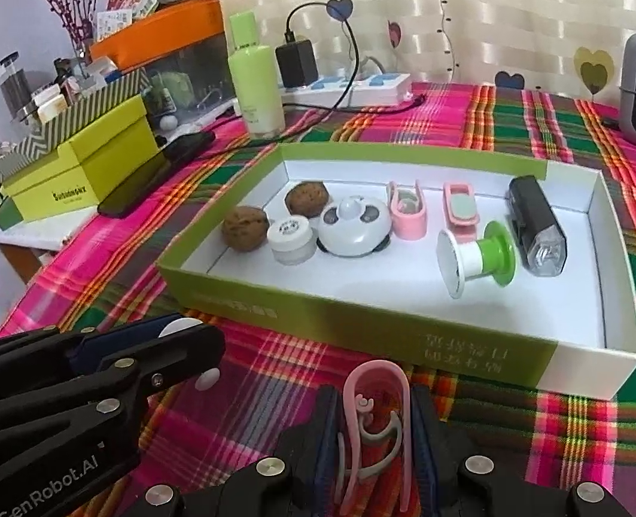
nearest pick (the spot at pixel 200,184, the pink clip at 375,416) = The pink clip at 375,416
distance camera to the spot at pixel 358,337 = 16 centimetres
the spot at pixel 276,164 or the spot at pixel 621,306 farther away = The spot at pixel 276,164
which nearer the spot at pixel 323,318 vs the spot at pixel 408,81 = The spot at pixel 323,318
